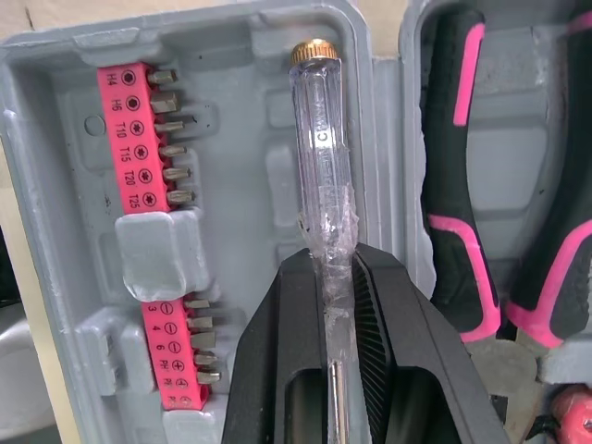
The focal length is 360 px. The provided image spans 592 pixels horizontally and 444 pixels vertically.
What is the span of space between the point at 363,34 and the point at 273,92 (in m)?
0.032

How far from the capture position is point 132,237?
0.122 m

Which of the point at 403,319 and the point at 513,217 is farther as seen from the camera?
the point at 513,217

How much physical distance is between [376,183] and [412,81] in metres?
0.031

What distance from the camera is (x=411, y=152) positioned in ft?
0.359

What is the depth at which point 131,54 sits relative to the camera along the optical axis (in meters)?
0.110

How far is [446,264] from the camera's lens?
0.384ft

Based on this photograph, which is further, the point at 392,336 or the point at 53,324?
the point at 53,324

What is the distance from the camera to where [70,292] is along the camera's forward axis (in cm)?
13.2

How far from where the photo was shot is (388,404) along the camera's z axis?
60 mm

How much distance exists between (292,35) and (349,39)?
0.64 inches

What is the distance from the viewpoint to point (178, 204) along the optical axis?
126 millimetres

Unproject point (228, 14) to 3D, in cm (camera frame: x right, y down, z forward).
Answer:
(-1.9, -6.0, 10.3)

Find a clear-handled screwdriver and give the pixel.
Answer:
[320,140]

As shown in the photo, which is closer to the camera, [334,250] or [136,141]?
[334,250]

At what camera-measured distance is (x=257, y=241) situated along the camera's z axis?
0.130 meters

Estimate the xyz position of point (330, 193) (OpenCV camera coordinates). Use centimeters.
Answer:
(0.9, -0.8, 9.5)

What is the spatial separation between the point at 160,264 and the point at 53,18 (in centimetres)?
9.5
